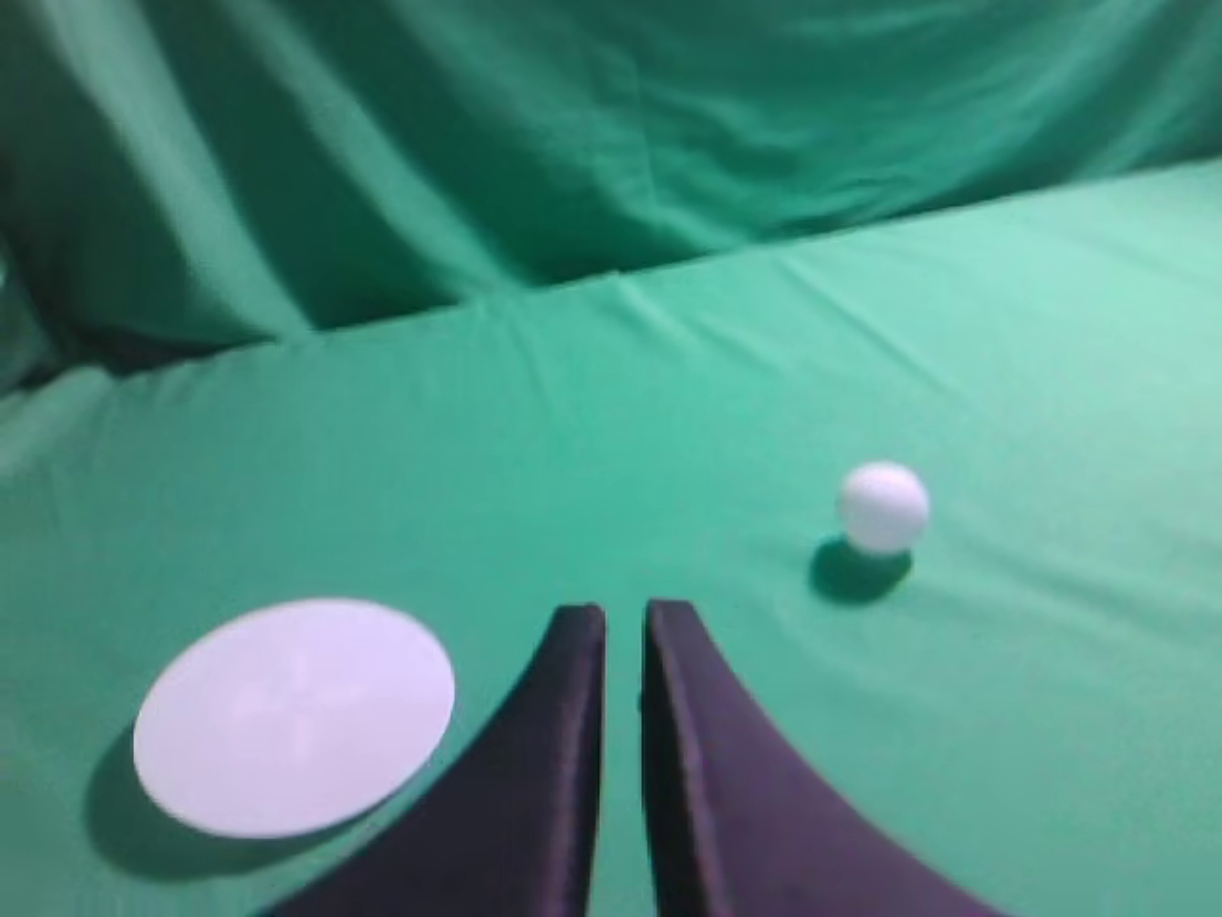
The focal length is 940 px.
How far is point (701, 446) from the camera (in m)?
0.523
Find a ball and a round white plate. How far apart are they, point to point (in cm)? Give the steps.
Ball: at (884, 497), depth ≈ 40.5 cm
Round white plate: at (298, 715), depth ≈ 36.8 cm
Offset in the image plane ≈ 25.3 cm
Depth offset = 40.5 − 36.8 = 3.7 cm
Straight-line distance = √(offset in the image plane² + depth offset²) = √(25.3² + 3.7²) = 25.6 cm
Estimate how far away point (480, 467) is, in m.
0.531
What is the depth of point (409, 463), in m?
0.541
